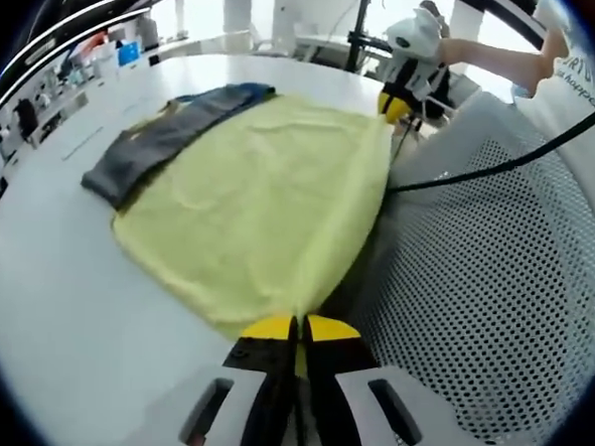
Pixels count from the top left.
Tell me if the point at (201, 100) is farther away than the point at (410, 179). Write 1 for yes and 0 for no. 1
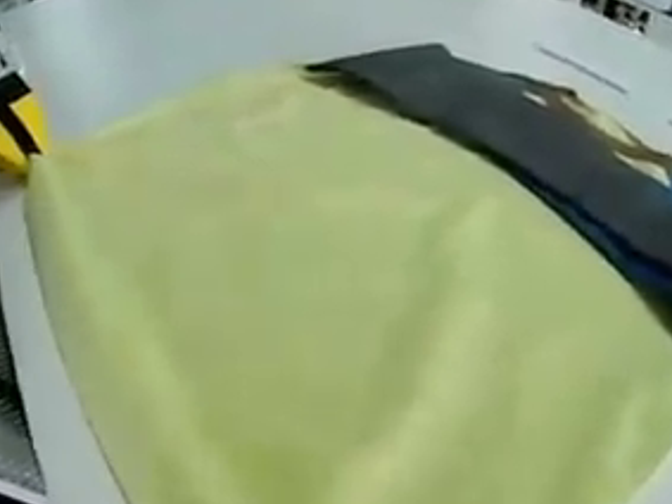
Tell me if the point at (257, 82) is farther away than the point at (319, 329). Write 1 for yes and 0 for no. 1
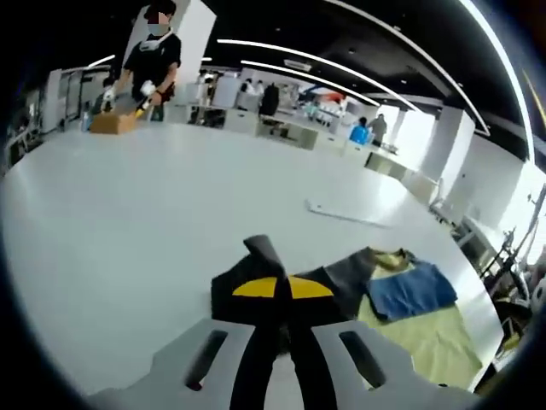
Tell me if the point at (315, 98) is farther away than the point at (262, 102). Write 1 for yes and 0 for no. 1
